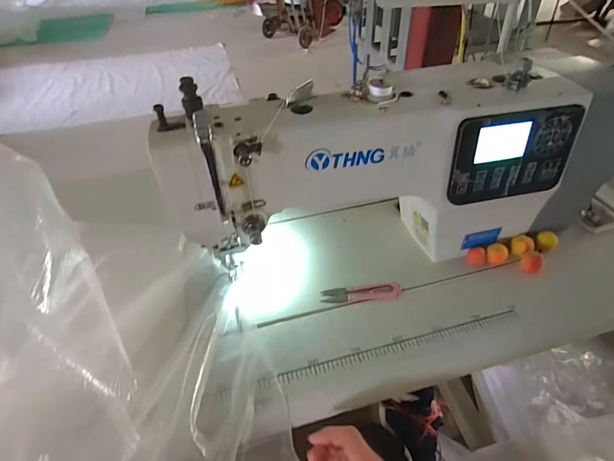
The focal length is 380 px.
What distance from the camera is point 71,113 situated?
7.969 ft

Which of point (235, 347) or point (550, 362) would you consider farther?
point (550, 362)

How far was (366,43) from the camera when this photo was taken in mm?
1828

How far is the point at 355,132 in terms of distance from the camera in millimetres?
377

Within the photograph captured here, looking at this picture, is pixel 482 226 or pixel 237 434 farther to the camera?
pixel 482 226

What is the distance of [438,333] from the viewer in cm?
43.6

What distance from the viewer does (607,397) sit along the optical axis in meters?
0.777

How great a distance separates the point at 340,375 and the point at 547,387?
666mm

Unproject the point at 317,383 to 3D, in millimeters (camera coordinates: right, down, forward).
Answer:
(11, 164, 407)

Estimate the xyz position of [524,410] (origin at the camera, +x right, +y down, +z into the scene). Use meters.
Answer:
(0.508, 0.419, 0.869)

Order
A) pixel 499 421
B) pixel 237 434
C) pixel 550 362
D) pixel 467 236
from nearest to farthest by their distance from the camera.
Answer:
pixel 237 434 → pixel 467 236 → pixel 550 362 → pixel 499 421

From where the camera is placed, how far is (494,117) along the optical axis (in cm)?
37.9

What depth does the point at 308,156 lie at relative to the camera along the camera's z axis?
1.235 feet

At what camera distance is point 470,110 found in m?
0.375

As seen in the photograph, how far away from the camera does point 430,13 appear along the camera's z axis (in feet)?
3.050

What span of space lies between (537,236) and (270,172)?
388mm

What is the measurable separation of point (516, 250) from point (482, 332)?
14.1 cm

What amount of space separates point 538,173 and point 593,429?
0.516m

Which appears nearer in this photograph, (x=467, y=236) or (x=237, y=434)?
(x=237, y=434)

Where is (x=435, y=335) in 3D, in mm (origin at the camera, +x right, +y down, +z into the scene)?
(149, 121, 434)

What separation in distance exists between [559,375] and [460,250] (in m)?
0.540

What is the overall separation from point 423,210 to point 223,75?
2.513 m

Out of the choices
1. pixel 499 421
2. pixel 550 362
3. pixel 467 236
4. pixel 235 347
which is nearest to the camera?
pixel 235 347
